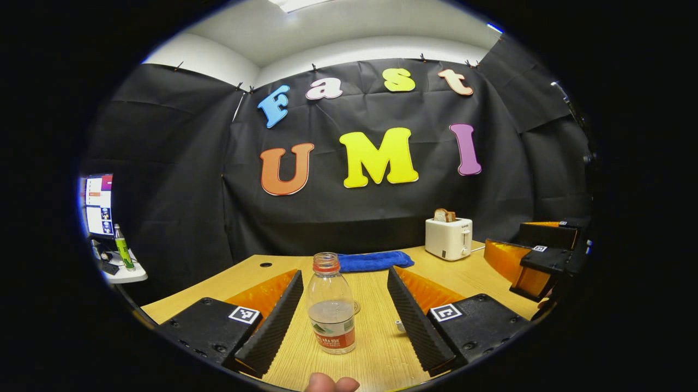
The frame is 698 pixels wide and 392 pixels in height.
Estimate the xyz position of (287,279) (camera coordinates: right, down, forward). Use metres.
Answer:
(-0.051, 0.076, 0.126)

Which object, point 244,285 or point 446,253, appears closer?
point 244,285

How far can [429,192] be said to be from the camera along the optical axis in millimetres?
718

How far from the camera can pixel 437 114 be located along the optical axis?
73.9 centimetres

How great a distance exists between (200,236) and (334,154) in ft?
2.65

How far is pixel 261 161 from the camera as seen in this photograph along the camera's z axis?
818mm

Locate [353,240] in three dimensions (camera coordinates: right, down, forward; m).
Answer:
(0.022, 0.200, 0.748)

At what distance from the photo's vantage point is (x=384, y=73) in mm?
794

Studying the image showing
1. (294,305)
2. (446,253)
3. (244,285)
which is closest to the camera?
(294,305)

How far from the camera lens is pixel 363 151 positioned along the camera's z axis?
2.534 ft

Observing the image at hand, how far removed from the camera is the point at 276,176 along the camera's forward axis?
800mm

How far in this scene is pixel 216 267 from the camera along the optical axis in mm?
647

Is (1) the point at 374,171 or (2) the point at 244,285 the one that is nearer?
(2) the point at 244,285

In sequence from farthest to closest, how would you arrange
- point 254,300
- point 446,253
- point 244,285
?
point 446,253 > point 244,285 > point 254,300

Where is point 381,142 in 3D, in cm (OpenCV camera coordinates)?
(15.9, -30.9, 76.7)

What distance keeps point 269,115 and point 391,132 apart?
71.4 cm

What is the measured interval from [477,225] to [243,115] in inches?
60.57

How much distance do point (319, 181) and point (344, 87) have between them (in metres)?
0.67

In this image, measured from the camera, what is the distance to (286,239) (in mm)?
771

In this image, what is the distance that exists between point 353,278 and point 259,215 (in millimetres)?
571

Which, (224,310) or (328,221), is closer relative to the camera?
(224,310)

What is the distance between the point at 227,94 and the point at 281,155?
751mm

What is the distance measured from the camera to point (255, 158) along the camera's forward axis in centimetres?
82.1
